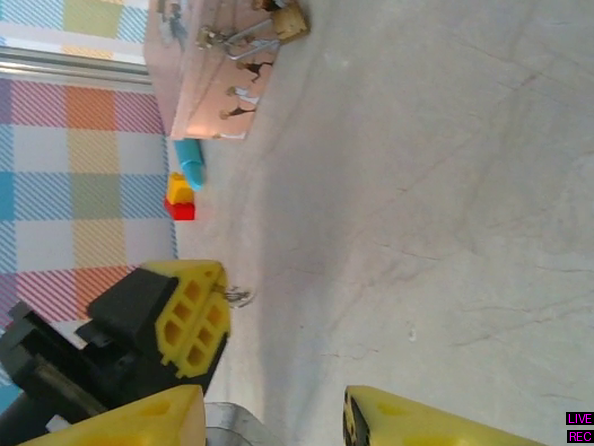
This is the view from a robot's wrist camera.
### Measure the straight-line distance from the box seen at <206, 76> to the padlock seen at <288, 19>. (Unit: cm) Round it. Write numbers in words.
nine centimetres

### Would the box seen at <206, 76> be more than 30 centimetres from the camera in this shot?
yes

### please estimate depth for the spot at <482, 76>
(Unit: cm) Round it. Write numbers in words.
twenty-four centimetres

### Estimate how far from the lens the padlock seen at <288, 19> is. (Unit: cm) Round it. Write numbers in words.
thirty-eight centimetres

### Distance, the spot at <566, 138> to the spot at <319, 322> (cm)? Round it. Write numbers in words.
twenty-three centimetres

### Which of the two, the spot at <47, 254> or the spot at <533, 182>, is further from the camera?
the spot at <47, 254>

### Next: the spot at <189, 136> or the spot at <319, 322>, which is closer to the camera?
the spot at <319, 322>

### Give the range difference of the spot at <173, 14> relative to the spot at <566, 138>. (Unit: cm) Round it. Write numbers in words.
twenty-three centimetres

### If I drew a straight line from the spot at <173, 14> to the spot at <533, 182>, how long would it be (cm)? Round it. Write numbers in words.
thirty-seven centimetres

